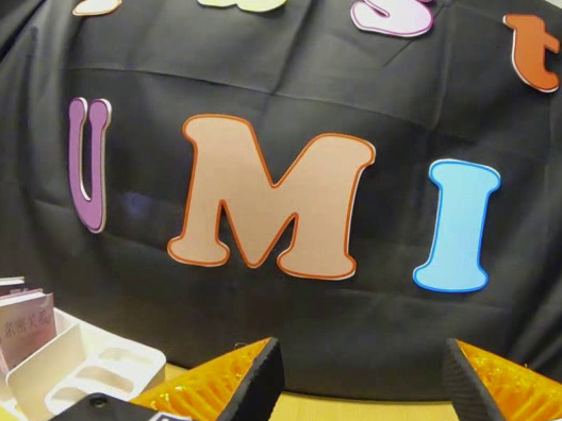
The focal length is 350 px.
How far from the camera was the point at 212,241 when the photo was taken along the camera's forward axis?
65.7cm

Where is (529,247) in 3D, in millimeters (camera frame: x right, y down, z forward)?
(537, 100, 598)

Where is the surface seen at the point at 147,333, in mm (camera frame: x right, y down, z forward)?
(-334, 320, 718)

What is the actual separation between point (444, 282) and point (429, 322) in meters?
0.101

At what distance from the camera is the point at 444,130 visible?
0.641 metres

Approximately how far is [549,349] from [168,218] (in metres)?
0.906

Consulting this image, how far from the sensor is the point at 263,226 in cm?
64.3

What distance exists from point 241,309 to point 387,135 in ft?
1.632

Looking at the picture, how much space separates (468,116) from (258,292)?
61.9 centimetres

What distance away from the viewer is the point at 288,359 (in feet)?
2.166

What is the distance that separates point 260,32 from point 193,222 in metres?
0.482

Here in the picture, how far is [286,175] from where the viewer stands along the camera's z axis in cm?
64.5

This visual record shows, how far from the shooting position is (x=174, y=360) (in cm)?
72.4

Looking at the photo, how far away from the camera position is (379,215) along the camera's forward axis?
2.068 feet

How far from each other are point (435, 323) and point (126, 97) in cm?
85.0

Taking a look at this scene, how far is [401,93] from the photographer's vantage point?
0.645 metres

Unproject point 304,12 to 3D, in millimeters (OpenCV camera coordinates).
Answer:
(22, -511, 659)

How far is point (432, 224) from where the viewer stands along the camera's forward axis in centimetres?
62.2
